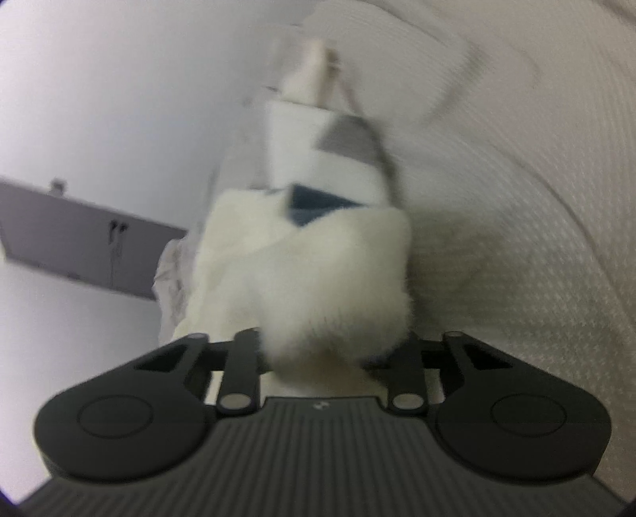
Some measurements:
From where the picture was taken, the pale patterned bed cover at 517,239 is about 12.7 centimeters away.
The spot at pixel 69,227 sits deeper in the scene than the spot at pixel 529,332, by 117.2 centimeters.
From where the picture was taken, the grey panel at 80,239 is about 137.3 centimeters away.
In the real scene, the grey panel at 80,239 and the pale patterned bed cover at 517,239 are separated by 202.5 centimeters, point to point.
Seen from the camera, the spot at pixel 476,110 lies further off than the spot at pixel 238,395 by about 9.8 centimeters.
